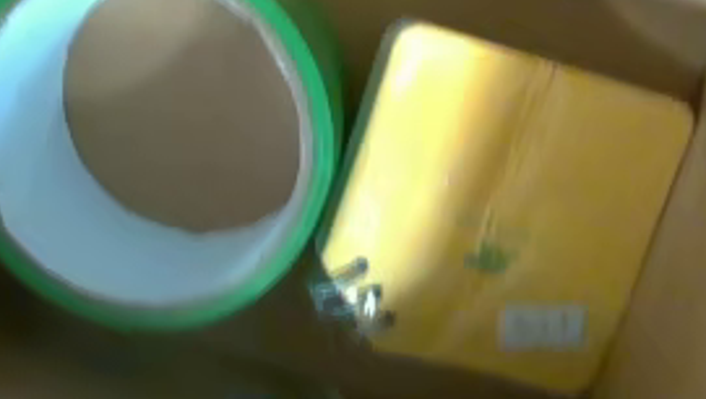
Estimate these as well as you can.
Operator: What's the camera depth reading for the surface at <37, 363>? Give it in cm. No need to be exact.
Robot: From the look of it, the surface at <37, 363> is 21 centimetres from the camera.
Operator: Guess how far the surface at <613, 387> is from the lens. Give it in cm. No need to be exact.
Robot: In camera coordinates, the surface at <613, 387> has a depth of 22 centimetres.
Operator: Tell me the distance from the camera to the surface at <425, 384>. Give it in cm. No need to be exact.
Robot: The surface at <425, 384> is at a depth of 25 centimetres.
